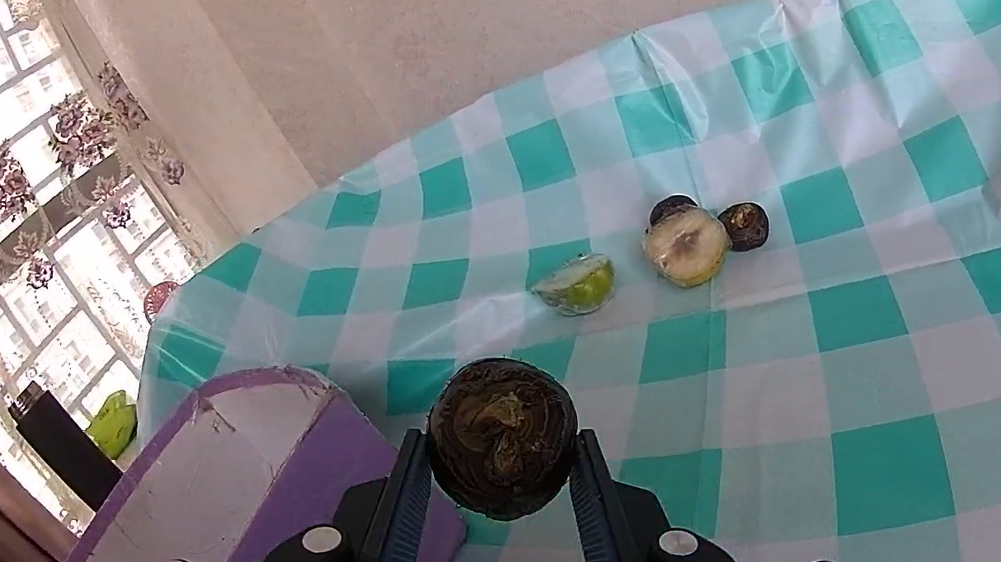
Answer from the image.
Rotate this image 180 degrees: would the dark round fruit at <503, 427> then appear lower than the green fruit at <580, 285>?

No.

If the two were slid sideways, each keeping its distance from the camera, until they overlapped in the picture, which of the green fruit at <580, 285> or the dark round fruit at <503, 427> would be on top?

The dark round fruit.

Swinging the camera right or left: which one points it more away from the teal checked cloth at <915, 390>?

Left.

